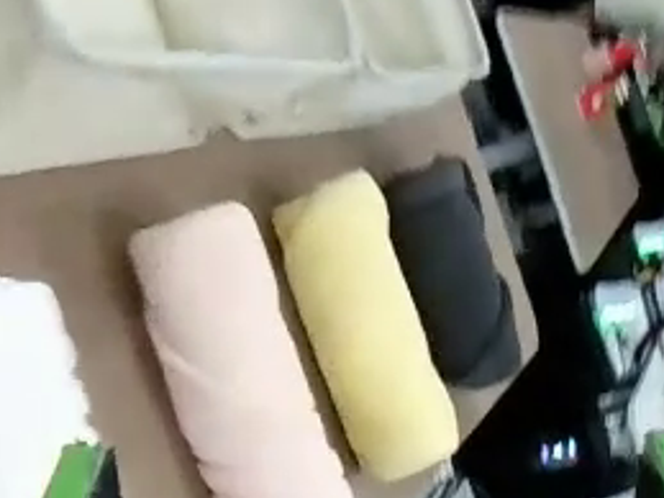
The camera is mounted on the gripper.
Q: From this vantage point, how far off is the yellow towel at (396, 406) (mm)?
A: roughly 619 millimetres
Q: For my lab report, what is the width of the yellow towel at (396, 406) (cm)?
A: roughly 7.7 centimetres
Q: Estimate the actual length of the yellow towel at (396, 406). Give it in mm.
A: roughly 207 millimetres
